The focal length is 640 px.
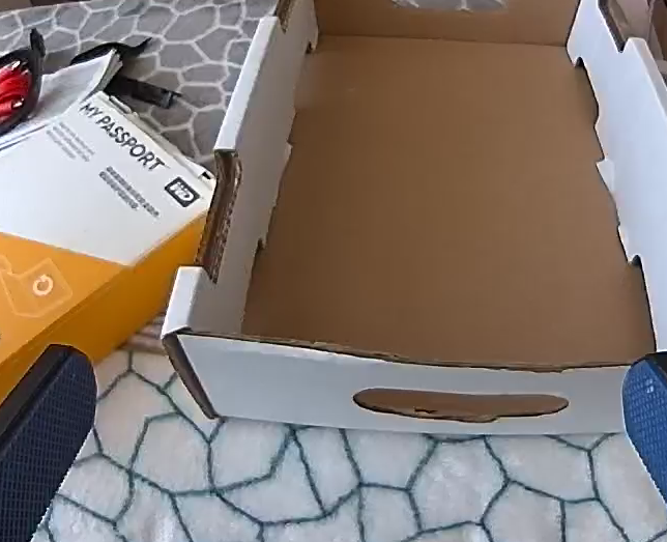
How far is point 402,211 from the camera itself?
0.946ft

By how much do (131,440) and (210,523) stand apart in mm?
45

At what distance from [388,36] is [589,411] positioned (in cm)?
25.6

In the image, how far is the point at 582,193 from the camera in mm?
287

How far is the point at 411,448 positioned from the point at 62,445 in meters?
0.15

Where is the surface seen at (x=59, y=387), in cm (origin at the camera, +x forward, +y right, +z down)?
(9.6, -4.4, 2.0)

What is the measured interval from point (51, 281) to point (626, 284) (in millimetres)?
235

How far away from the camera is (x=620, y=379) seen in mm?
178

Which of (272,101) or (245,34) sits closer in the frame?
(272,101)

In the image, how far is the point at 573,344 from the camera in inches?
9.56

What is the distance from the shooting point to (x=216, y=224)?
22.7 centimetres

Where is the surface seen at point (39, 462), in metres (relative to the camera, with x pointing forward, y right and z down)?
(0.089, -0.045, 0.031)

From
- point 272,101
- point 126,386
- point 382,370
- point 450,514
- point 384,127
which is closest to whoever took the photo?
point 382,370

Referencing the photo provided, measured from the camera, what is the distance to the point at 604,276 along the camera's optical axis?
0.854 ft

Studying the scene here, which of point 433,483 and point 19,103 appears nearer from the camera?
point 433,483

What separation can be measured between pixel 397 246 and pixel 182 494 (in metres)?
0.14

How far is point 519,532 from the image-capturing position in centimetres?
20.1

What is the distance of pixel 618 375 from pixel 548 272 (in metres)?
0.09

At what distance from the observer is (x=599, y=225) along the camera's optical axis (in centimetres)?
27.6

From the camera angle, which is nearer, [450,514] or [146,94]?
[450,514]

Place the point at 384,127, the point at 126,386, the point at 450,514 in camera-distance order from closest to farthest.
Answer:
the point at 450,514, the point at 126,386, the point at 384,127

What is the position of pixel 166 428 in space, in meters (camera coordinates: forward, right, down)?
(0.231, -0.063, 0.061)

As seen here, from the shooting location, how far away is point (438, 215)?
0.939 feet
